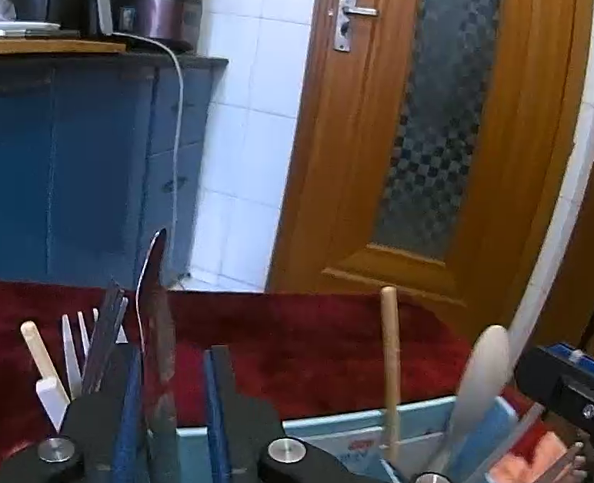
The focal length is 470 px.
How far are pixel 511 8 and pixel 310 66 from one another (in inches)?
25.61

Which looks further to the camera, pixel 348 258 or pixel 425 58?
pixel 348 258

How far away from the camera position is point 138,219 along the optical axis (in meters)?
1.200

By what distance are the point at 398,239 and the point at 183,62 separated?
817mm

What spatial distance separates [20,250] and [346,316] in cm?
62.6

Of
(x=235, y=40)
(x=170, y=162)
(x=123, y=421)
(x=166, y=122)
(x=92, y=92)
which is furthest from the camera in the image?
(x=235, y=40)

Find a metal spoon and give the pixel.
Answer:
(158, 369)

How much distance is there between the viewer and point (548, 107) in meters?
1.256

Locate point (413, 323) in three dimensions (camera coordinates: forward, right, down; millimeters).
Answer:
(486, 125, 84)

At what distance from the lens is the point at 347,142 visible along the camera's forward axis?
1358 millimetres

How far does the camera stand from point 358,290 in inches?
59.33

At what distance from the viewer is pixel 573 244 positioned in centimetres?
122.7

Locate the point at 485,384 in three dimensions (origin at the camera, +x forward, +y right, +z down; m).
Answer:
(0.201, 0.090, 0.064)

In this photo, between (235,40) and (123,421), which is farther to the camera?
(235,40)

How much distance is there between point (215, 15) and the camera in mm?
1387

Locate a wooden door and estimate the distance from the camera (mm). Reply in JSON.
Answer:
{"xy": [441, 46], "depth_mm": 1247}

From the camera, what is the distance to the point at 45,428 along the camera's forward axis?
24.2 centimetres

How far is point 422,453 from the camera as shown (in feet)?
0.685

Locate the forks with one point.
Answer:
(85, 350)

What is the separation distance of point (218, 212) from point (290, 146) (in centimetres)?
34.2
